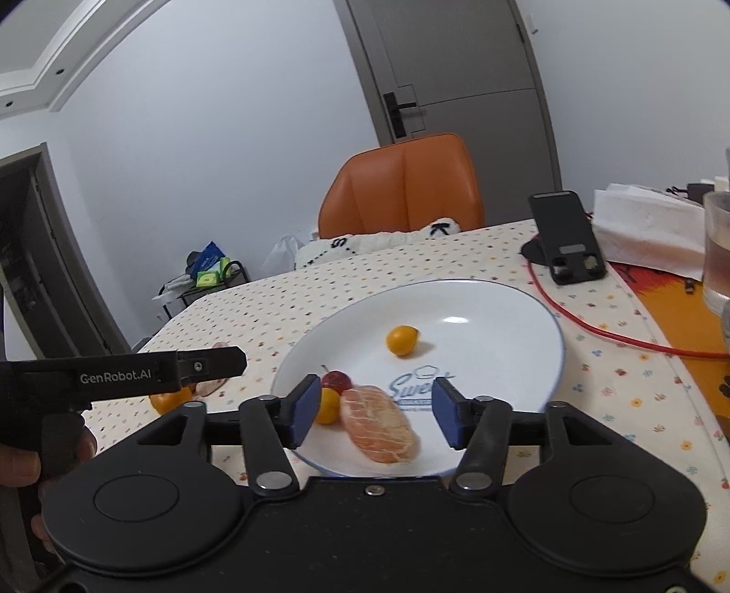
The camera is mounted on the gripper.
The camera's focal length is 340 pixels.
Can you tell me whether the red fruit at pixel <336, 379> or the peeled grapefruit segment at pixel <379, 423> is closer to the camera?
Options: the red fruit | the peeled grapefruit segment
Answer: the peeled grapefruit segment
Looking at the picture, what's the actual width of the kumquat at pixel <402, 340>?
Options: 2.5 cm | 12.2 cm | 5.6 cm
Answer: 2.5 cm
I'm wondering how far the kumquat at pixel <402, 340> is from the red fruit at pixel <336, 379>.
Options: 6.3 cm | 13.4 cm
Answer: 6.3 cm
